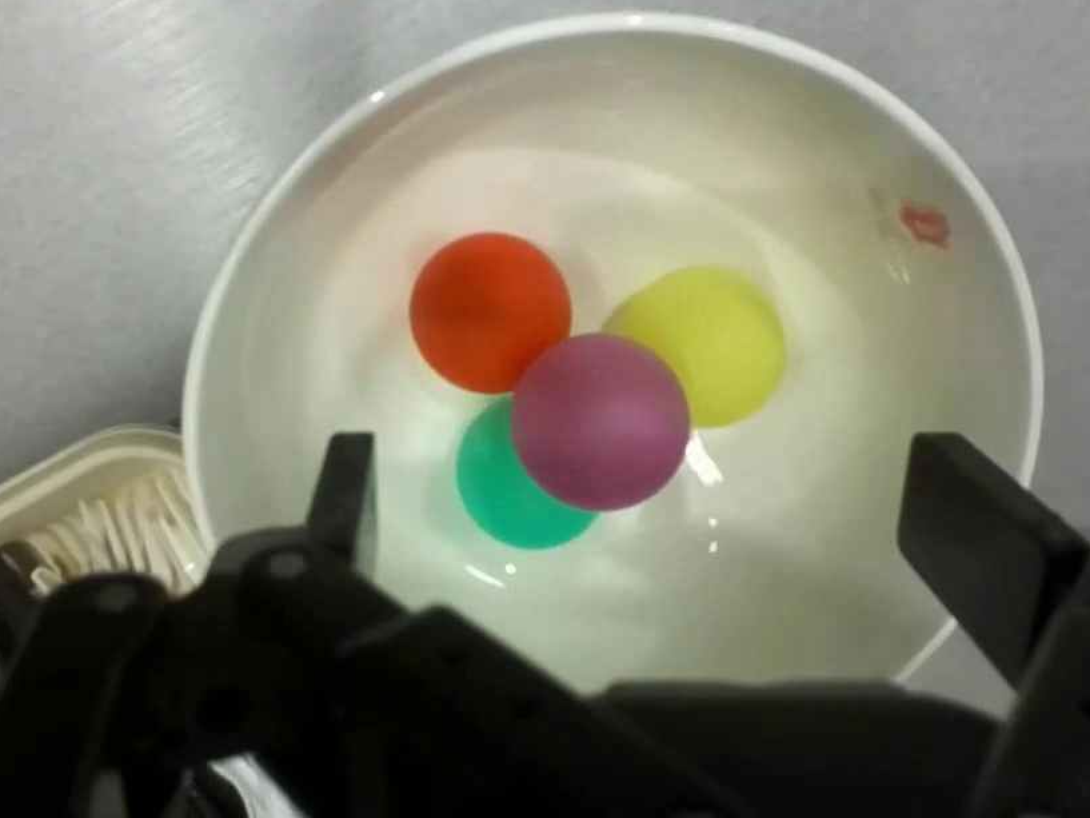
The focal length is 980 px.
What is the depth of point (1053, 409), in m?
0.283
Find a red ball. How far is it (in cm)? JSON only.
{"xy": [491, 302], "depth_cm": 25.0}
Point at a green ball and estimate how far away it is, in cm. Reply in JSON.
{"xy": [515, 513], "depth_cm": 26.1}
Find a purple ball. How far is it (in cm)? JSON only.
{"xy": [598, 395], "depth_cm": 22.3}
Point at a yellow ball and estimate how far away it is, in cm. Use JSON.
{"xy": [699, 315], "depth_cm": 25.1}
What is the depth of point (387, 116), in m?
0.187
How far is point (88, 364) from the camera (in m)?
0.281
